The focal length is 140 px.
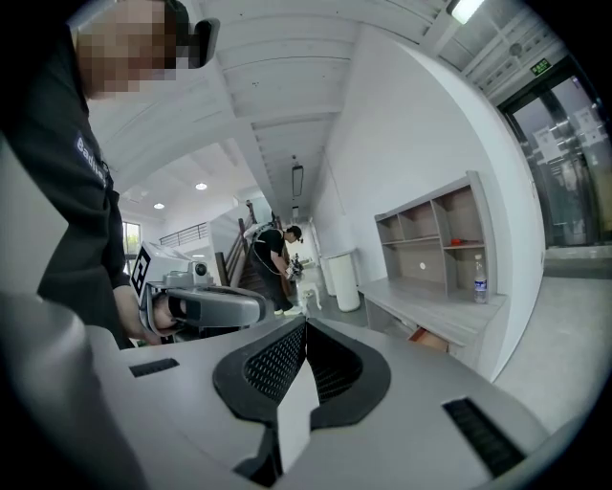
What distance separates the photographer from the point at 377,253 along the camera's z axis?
1.495 m

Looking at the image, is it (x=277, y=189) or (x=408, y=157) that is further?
(x=277, y=189)

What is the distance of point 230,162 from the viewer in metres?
3.162

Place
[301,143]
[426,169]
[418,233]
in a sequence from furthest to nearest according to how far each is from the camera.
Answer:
[301,143]
[418,233]
[426,169]

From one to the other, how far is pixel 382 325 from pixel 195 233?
6151 mm

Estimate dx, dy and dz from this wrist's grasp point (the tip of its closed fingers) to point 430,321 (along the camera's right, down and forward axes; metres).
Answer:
(0.533, 0.263, 0.350)

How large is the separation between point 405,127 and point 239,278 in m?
3.676

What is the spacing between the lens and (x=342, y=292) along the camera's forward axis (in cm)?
162.7

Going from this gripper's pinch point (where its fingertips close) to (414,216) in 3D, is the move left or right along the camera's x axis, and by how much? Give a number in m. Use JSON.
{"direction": "right", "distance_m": 0.774}

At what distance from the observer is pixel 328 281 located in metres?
2.172

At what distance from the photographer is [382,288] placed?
1.005 m

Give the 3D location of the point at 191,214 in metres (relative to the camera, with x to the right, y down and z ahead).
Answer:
(-4.211, -1.160, 4.392)

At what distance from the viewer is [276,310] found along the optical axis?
78.03 inches

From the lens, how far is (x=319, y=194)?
3053 millimetres

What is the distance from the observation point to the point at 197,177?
3.269 metres

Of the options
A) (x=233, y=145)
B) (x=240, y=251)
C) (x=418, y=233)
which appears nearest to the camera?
(x=418, y=233)

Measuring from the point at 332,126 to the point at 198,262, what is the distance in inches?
91.55

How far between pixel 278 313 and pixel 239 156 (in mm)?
3594

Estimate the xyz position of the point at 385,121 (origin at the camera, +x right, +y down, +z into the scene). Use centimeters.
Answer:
(61.1, -97.0, 81.9)

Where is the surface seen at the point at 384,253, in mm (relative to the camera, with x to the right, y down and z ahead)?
(690, 59, 1179)

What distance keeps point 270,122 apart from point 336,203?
1.534m

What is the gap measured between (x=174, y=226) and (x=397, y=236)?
6655mm

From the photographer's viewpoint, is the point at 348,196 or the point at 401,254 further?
the point at 348,196

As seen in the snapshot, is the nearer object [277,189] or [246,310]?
[246,310]

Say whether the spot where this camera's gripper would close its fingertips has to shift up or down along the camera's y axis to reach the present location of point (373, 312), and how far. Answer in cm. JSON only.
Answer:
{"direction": "down", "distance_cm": 52.8}

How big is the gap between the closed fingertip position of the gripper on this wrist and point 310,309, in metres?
2.033

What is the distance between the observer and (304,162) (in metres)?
2.424
